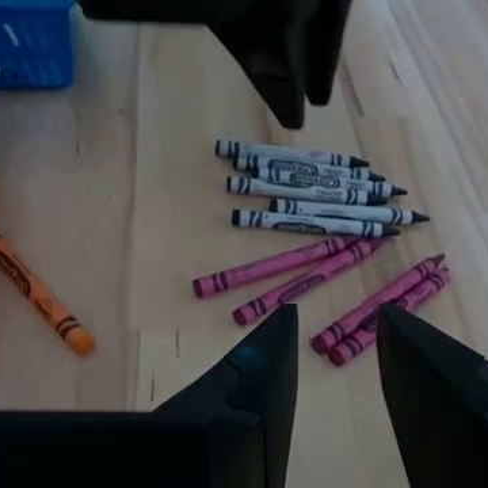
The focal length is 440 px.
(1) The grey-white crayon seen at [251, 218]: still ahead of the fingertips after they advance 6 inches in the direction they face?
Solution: no
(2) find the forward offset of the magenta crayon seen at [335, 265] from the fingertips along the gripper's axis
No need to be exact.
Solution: approx. 4 inches
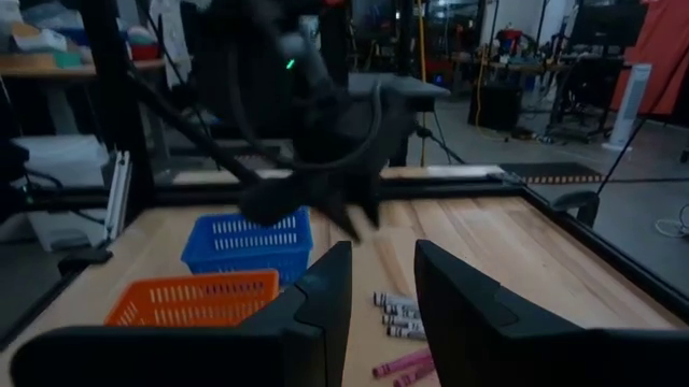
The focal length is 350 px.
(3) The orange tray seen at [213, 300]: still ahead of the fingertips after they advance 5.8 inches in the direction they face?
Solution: yes
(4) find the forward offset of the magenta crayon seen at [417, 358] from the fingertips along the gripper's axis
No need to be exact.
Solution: approx. 6 inches
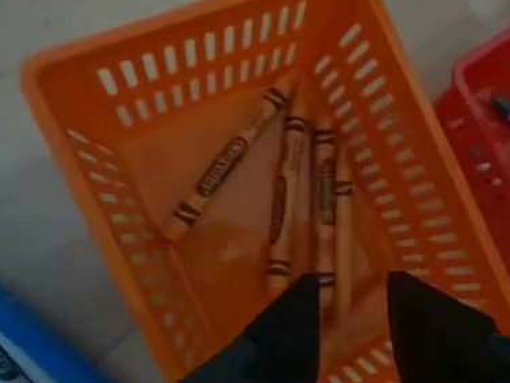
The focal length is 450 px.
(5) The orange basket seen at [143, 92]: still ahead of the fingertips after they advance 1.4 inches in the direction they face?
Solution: yes
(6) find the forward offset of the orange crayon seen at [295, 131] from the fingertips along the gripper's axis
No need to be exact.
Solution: approx. 4 inches
